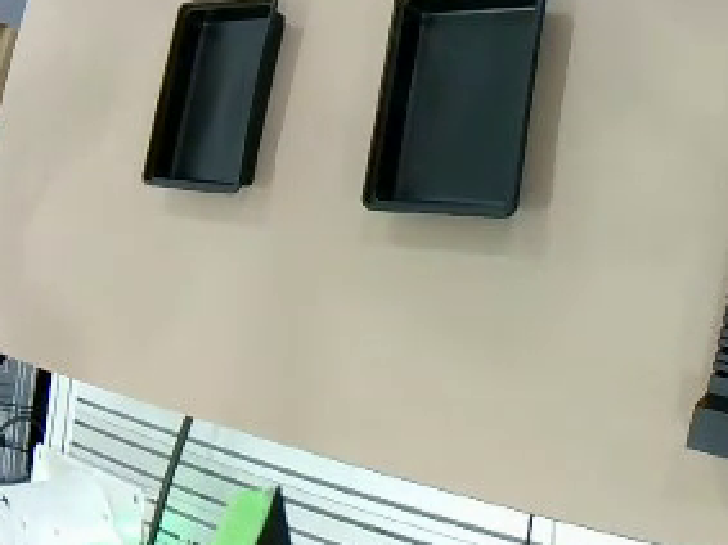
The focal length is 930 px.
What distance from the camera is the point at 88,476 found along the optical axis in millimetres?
1134

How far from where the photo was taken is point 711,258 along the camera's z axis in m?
0.60

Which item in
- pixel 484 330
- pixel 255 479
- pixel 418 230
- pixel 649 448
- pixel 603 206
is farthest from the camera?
pixel 255 479

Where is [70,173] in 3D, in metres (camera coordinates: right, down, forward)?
(-0.343, -0.112, 1.030)

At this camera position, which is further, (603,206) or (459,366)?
(459,366)

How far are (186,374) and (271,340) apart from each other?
0.11 m

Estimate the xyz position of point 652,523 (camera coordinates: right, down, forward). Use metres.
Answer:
(0.197, 0.177, 0.603)

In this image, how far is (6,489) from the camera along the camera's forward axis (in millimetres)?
1043

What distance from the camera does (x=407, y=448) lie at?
2.382 feet

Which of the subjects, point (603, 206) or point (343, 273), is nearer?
point (603, 206)

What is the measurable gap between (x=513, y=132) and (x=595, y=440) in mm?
246

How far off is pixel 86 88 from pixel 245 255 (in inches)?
13.67

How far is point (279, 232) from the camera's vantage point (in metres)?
0.83

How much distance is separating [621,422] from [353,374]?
236 millimetres

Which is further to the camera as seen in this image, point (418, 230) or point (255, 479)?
point (255, 479)

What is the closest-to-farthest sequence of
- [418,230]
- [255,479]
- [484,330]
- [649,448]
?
[649,448] → [484,330] → [418,230] → [255,479]

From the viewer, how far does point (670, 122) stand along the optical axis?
629mm

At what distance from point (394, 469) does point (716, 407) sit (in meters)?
0.28

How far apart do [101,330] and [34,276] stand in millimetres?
150

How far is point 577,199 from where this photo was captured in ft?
2.18

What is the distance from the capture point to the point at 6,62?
211.1cm

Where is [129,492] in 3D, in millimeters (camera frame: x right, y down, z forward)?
(-296, 269, 1097)

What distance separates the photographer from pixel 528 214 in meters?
0.69
